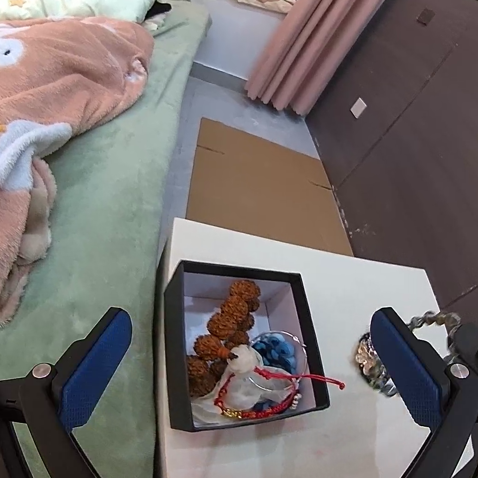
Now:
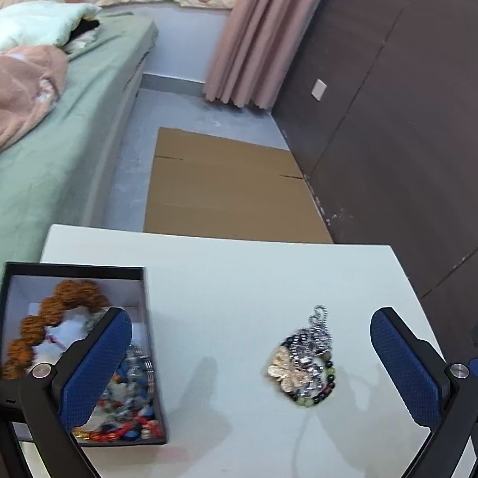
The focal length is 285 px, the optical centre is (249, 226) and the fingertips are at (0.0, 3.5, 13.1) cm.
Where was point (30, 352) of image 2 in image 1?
[225, 349]
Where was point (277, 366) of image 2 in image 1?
[360, 355]
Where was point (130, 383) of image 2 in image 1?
[286, 367]
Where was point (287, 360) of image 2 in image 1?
[366, 351]
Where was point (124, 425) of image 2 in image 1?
[278, 403]
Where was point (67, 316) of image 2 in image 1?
[254, 315]
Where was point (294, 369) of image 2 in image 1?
[371, 358]
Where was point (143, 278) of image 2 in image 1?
[300, 282]
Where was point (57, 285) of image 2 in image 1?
[233, 285]
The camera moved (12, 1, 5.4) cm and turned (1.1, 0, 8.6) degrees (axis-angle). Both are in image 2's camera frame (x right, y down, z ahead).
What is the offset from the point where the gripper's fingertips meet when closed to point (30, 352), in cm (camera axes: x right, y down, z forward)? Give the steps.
Same point in image 1: (225, 349)
Lens distortion: too large to triangulate
Estimated depth ≈ 11.2 cm
Right of the camera ≈ -12.3 cm
Down from the camera ≈ 7.1 cm
From the fingertips = (right, down, depth) - fingertips = (-12.3, 7.1, 11.2) - (0.0, 3.5, 13.1) = (-12.3, 3.6, -1.9) cm
Between the fingers? no
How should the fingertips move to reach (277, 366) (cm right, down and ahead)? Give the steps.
Same point in image 1: (360, 355)
Lens distortion: too large to triangulate
Estimated depth ≈ 21.8 cm
Right of the camera ≈ 2.3 cm
Down from the camera ≈ 11.8 cm
From the fingertips = (right, down, depth) - fingertips = (2.3, 11.8, 21.8) - (0.0, 3.5, 13.1) = (2.3, 8.3, 8.7) cm
Between the fingers? no
